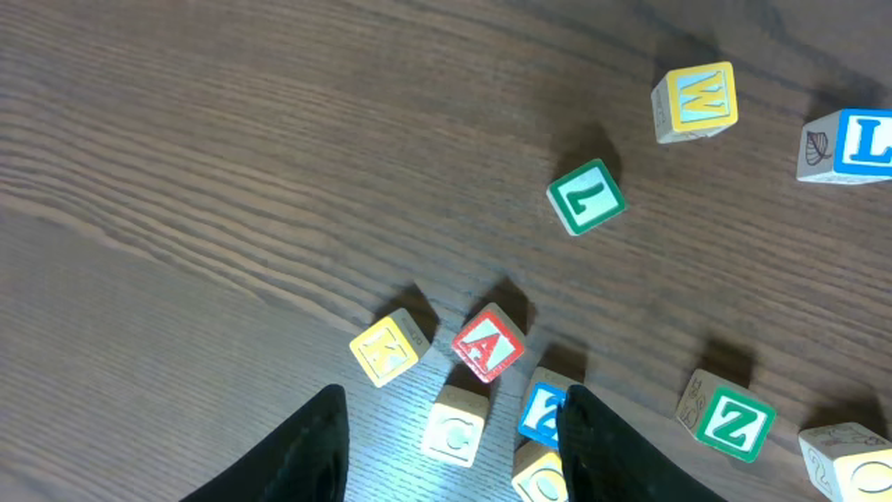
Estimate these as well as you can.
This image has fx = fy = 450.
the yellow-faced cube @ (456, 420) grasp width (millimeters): 28
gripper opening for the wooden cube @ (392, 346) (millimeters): 38
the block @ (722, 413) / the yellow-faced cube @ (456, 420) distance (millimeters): 133
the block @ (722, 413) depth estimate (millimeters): 221
